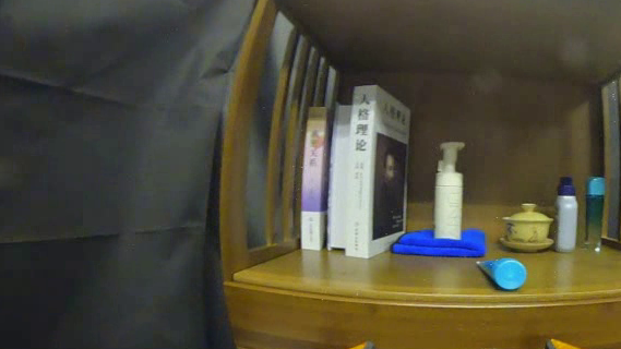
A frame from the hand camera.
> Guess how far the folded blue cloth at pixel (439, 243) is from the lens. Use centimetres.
49.4
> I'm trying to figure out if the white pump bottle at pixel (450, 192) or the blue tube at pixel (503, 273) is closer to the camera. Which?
blue tube
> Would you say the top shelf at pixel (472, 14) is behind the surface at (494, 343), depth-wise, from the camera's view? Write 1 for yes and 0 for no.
1
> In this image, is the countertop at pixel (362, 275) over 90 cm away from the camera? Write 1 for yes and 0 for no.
0
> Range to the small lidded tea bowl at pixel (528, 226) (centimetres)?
47.0
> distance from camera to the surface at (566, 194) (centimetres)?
46.1
